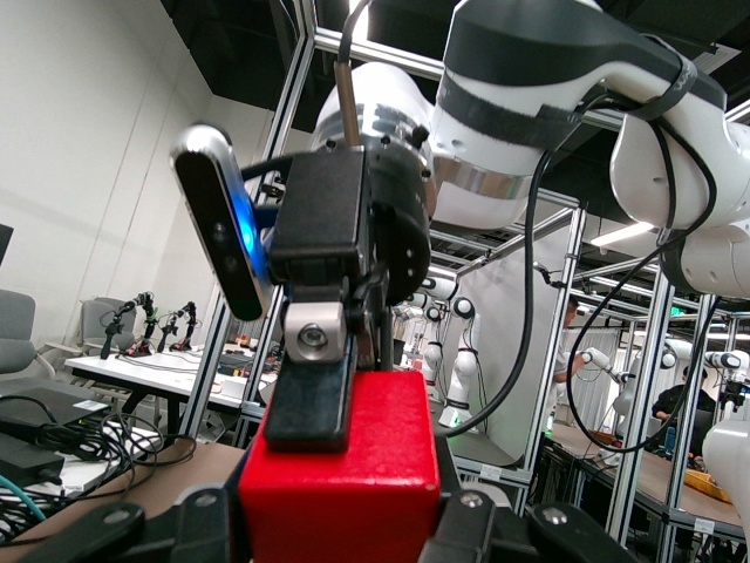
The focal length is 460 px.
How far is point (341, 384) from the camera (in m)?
0.13
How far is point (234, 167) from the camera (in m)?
0.14
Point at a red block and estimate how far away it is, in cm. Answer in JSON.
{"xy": [360, 504], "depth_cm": 10.9}
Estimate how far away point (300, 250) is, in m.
0.14
